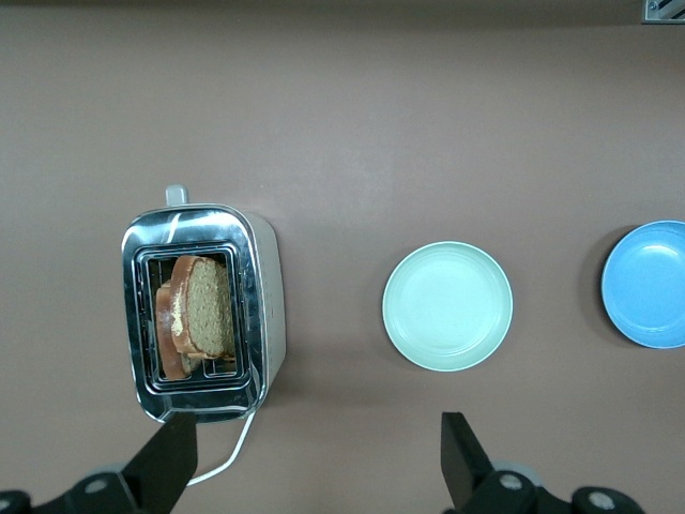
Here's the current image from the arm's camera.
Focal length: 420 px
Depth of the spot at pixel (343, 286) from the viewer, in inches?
about 25.5 in
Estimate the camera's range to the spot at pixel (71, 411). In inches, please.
about 25.7 in
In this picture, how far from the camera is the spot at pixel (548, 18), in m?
about 0.632 m
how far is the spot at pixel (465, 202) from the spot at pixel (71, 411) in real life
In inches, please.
about 27.7 in
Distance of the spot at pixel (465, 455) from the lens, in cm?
about 11.7 cm
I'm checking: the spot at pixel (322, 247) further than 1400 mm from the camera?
nope
